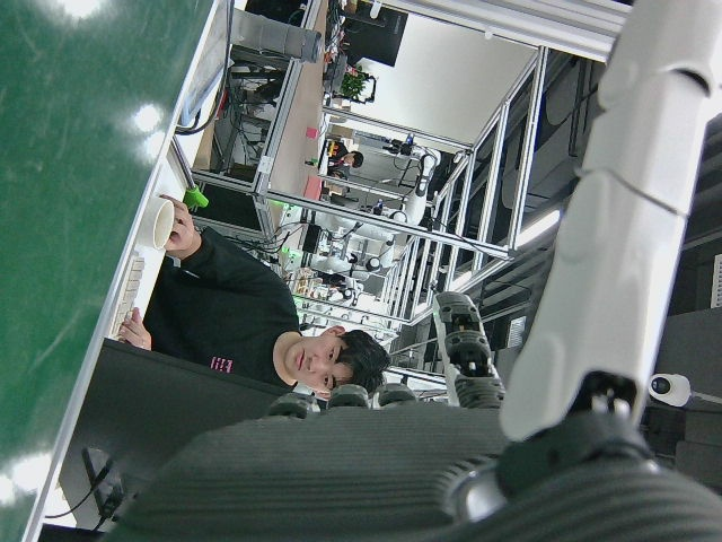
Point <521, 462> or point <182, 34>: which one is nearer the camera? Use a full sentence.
Of point <182, 34> and point <521, 462>, the one nearer the lens is point <521, 462>.
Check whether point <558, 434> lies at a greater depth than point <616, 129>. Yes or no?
no
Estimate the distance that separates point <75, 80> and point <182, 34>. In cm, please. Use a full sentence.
Point <75, 80> and point <182, 34> are 10.3 cm apart.
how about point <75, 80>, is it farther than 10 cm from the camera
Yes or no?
yes
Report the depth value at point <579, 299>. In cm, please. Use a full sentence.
Looking through the camera, point <579, 299> is about 13.7 cm away.
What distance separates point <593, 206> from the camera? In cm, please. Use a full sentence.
From the viewpoint of this photo, point <593, 206> is 14.2 cm away.
